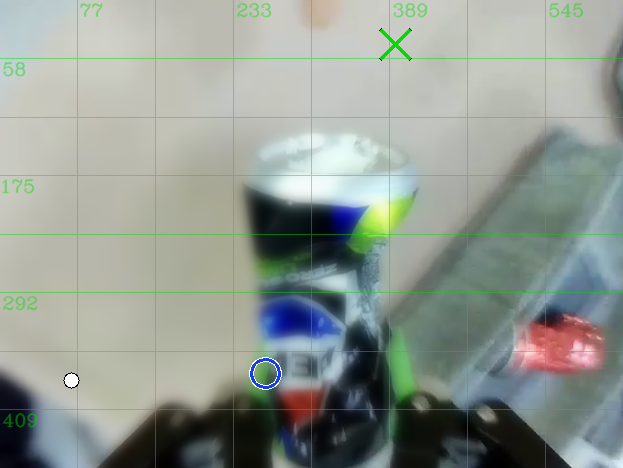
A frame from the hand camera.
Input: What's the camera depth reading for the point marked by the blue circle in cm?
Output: 12.1 cm
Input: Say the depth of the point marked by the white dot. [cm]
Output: 23.4 cm
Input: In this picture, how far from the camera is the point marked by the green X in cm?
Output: 22.9 cm
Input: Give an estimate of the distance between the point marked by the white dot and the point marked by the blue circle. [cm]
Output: 19.2 cm
